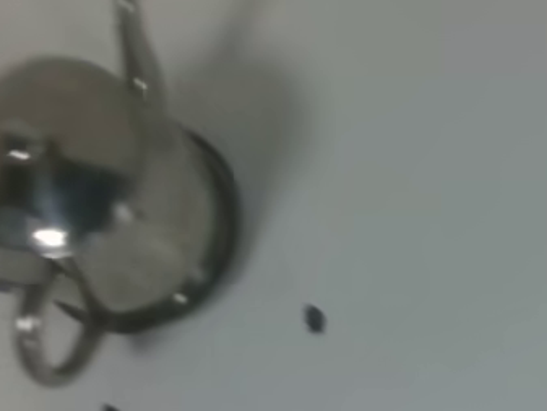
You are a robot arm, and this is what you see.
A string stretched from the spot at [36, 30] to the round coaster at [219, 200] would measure 14.1cm.
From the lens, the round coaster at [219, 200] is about 40.8cm away.
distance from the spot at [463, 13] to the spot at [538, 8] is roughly 3.2cm
